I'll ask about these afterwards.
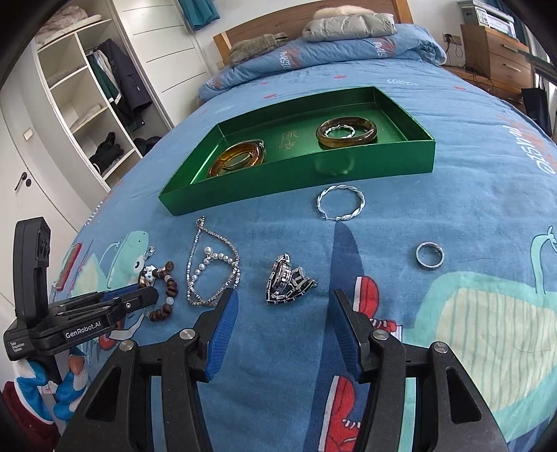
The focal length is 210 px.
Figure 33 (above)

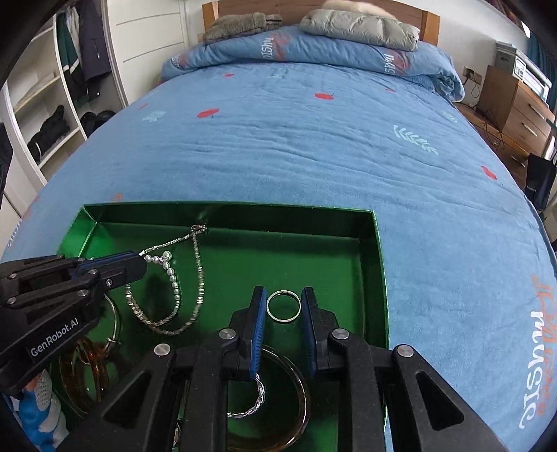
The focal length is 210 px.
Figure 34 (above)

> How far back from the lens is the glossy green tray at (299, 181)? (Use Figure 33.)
I'd estimate 19.2 cm.
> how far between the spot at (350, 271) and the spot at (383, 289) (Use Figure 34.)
My estimate is 4.1 cm.
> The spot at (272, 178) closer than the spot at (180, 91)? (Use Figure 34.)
Yes
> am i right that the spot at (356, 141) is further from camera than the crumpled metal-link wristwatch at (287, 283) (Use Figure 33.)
Yes
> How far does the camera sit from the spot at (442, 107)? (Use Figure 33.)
The spot at (442, 107) sits about 25.1 cm away.
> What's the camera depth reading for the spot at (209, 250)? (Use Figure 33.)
The depth is 18.4 cm.
